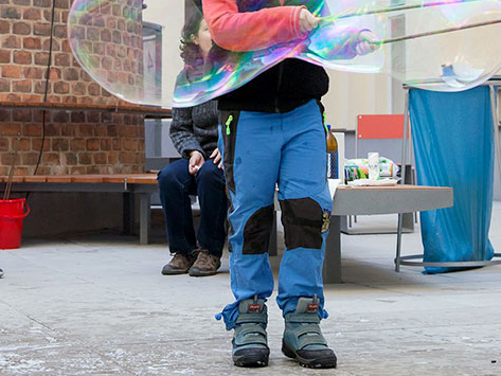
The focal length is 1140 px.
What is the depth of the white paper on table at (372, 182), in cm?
593.0
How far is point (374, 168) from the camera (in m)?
6.297
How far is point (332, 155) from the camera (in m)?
7.098
